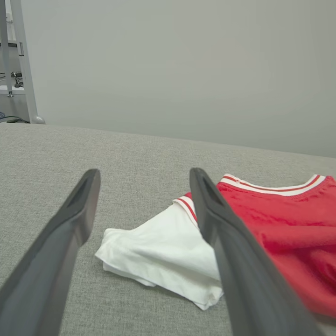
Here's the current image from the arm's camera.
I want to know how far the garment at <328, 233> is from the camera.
Approximately 23.2 centimeters.
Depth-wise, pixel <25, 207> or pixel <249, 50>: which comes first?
Pixel <25, 207>.
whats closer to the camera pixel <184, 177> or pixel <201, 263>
Pixel <201, 263>.
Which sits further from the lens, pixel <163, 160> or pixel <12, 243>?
Pixel <163, 160>.
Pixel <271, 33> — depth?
Approximately 52.8 centimeters.
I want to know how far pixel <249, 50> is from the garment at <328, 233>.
Approximately 46.7 centimeters.
